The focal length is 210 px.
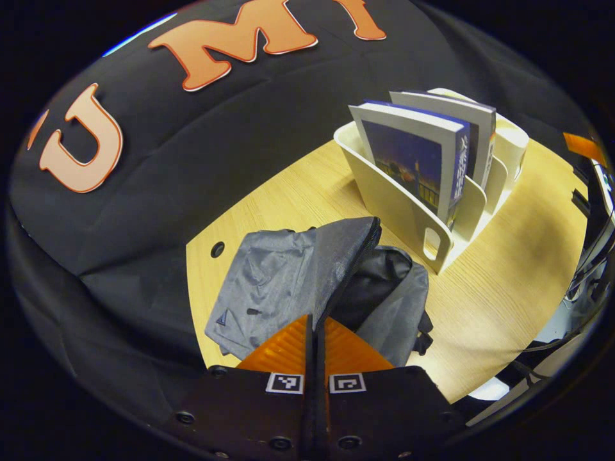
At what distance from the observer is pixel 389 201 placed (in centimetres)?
28.7

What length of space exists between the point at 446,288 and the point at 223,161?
0.60m

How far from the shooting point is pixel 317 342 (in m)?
0.10

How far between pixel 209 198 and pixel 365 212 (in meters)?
0.44

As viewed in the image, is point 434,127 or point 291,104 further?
point 291,104

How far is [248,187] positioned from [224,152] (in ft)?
0.53

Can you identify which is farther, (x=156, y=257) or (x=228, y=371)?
(x=156, y=257)

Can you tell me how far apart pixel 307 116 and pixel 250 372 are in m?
0.64

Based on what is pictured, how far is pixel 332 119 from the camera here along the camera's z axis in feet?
1.84

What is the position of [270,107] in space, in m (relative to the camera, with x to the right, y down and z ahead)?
(-0.099, -0.365, 0.440)

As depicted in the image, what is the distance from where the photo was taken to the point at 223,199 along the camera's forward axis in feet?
1.93

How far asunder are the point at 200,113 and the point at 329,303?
0.51 meters

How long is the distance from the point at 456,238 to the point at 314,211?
0.32m

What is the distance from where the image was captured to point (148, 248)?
0.53 m

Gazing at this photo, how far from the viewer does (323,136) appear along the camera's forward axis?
1.988 feet

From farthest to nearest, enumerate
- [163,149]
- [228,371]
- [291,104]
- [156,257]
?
[156,257] > [291,104] > [163,149] > [228,371]

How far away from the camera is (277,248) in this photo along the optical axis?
40.2 cm

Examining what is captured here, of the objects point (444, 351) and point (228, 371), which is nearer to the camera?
point (228, 371)

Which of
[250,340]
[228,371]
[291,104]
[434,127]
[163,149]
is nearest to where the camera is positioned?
[228,371]

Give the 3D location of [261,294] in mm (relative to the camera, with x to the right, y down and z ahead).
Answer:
(-82, 129, 344)

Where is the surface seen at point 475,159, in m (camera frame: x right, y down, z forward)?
(0.254, -0.126, 0.215)

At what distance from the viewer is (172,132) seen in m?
0.35

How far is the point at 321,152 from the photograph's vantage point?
2.023ft
